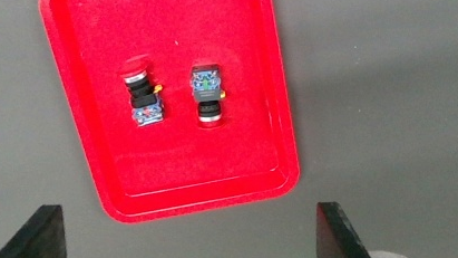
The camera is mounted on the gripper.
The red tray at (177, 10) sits 38.5 centimetres from the gripper's fingertips.
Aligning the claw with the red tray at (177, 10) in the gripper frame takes 4.1 centimetres left and 10.0 centimetres up.
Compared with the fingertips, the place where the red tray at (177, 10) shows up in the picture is higher.
